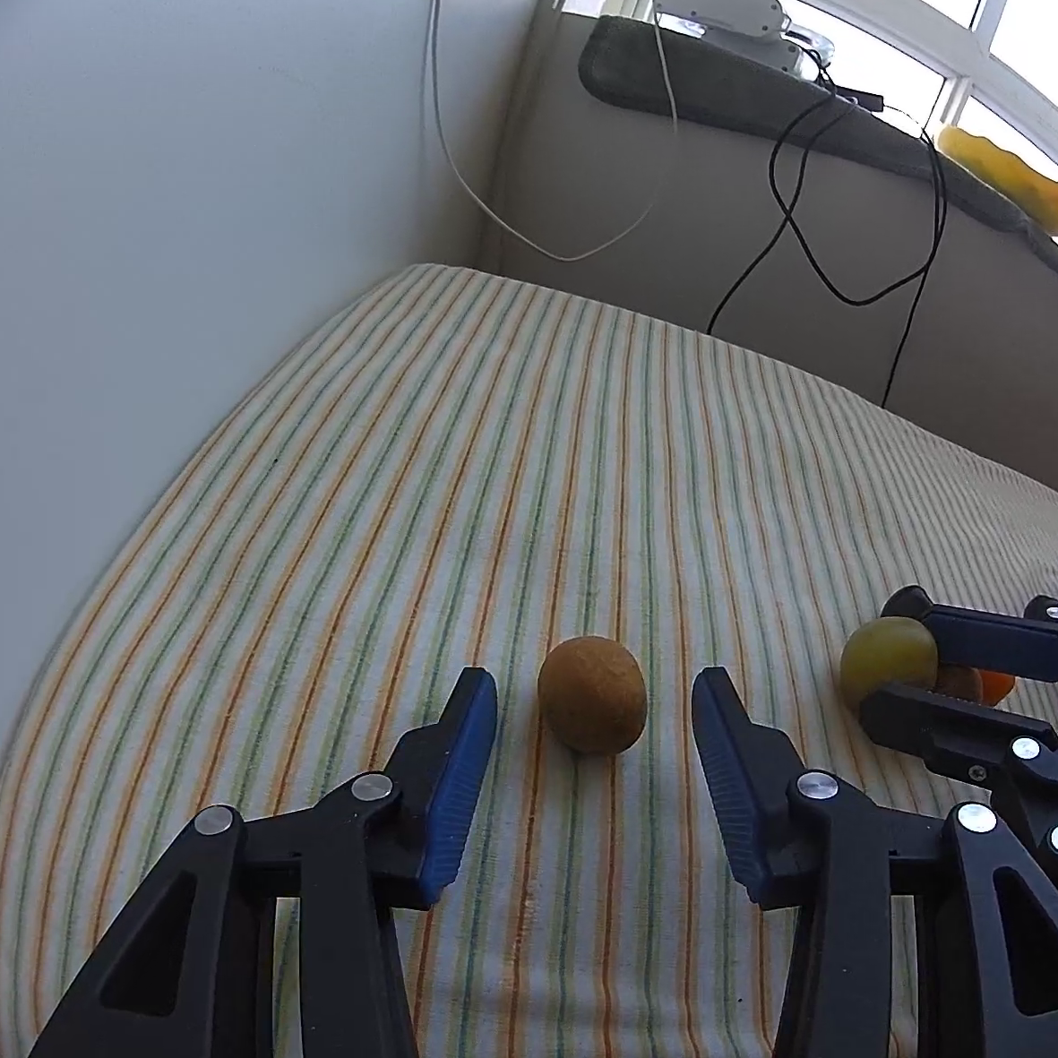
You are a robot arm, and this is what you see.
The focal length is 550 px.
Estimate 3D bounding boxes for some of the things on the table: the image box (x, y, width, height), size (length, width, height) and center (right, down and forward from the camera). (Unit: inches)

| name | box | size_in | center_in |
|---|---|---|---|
| brown round fruit | [538, 636, 110, 118] | [0.9, 0.8, 0.8] | [0.5, 1.6, 4.7] |

